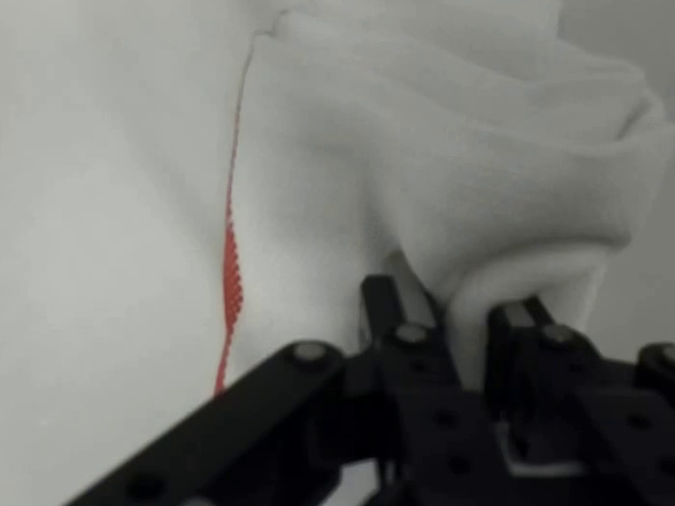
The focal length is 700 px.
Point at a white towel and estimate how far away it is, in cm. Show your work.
Position in the image: (450, 141)
Edge pixels: (233, 176), (649, 205)
Size in pixels = √((649 - 233)² + (205 - 176)²) = 417 px
True size ≈ 9.6 cm
Distance from the camera = focal length × true size / size in pixels = 700 × 9.6 / 417 = 16.1 cm
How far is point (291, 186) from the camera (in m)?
0.171
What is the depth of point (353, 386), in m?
0.121
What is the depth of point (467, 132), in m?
0.148
